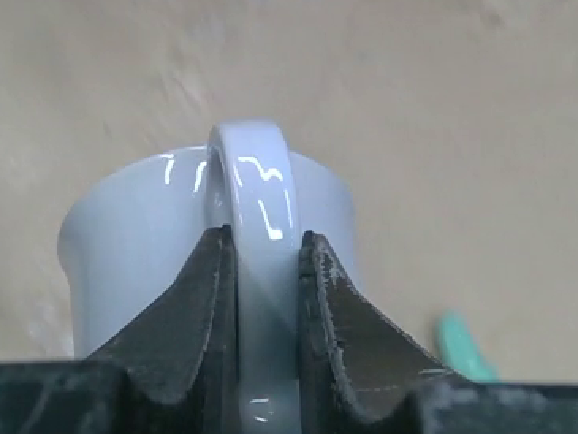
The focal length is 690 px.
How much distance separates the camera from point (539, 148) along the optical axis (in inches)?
21.05

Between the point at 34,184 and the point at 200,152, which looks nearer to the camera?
the point at 200,152

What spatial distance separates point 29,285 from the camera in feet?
1.350

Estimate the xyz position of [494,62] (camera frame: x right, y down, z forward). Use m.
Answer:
(0.168, -0.126, 0.555)

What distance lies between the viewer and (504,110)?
53.9cm

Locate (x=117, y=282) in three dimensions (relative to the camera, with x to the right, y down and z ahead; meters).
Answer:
(-0.040, 0.015, 0.160)

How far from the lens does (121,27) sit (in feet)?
1.596

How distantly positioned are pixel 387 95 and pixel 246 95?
10.9 centimetres

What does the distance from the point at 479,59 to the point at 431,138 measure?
9.2 centimetres

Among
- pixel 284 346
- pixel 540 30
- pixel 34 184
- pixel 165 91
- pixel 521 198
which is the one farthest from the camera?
pixel 540 30

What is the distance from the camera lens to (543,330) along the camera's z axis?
480 millimetres

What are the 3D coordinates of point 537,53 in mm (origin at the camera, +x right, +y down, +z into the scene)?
(208, -138, 569)

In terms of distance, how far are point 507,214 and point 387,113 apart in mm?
115

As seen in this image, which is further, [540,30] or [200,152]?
[540,30]

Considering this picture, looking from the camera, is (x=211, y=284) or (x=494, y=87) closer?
(x=211, y=284)

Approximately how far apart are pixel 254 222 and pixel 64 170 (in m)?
0.338

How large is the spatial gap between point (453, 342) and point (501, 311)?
60mm

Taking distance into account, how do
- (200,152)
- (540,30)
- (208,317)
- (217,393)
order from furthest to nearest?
1. (540,30)
2. (200,152)
3. (208,317)
4. (217,393)

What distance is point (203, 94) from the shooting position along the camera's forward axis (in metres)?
0.483

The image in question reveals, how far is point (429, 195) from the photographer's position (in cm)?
49.6

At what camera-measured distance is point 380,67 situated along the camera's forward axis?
20.72 inches

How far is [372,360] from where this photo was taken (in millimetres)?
81
